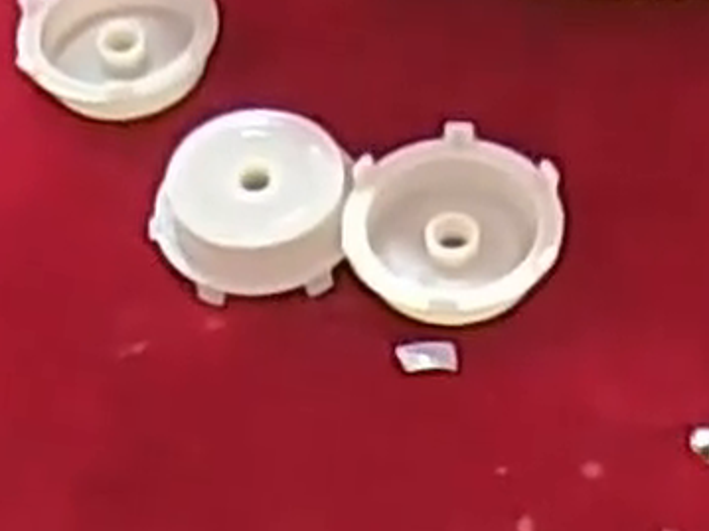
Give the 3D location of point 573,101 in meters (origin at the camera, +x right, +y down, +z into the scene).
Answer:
(0.064, -0.048, 0.462)

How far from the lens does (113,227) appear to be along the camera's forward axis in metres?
0.454

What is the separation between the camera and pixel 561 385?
1.342 feet

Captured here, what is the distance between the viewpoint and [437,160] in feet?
1.425

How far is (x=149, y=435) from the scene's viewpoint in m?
0.415

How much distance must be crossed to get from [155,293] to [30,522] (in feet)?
0.243

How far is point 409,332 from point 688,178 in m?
0.092

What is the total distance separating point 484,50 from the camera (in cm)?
47.6

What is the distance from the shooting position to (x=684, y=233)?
43.1cm

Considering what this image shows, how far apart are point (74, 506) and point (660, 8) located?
0.228m

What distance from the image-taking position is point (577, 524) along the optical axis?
38.5 centimetres

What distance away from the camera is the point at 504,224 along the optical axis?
430 millimetres

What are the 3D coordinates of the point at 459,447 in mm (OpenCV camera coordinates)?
(27, 47, 402)

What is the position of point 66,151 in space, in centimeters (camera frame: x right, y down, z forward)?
(-8.4, -3.3, 46.9)

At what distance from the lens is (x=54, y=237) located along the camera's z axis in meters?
0.454
